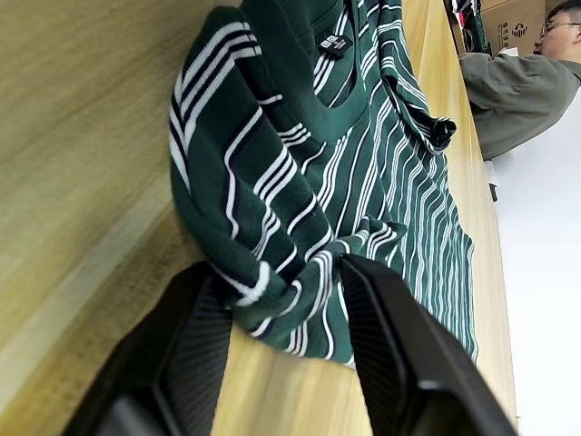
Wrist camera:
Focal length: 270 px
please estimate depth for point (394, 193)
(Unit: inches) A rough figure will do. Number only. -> 9
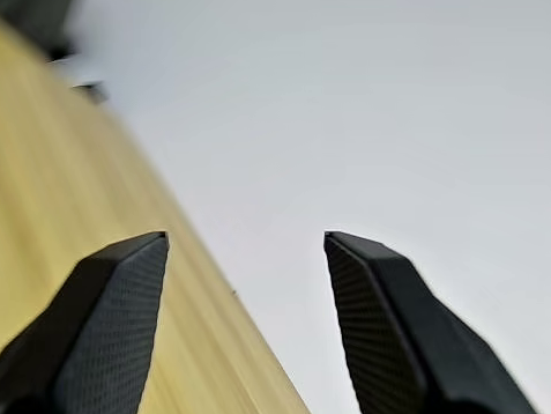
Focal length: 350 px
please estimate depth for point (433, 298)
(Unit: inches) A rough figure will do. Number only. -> 3
